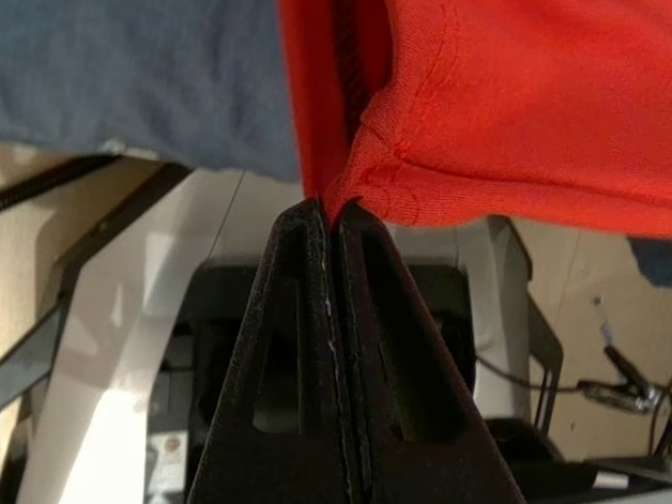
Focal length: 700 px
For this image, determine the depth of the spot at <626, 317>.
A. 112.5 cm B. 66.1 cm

A

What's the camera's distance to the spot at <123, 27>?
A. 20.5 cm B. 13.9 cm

A

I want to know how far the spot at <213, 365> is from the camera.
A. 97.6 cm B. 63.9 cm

B

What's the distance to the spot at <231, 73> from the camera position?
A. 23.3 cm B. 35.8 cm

A

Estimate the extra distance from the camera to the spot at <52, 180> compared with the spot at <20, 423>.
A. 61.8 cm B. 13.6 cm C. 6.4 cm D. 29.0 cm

B

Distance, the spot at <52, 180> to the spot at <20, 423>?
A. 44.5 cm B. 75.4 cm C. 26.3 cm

C

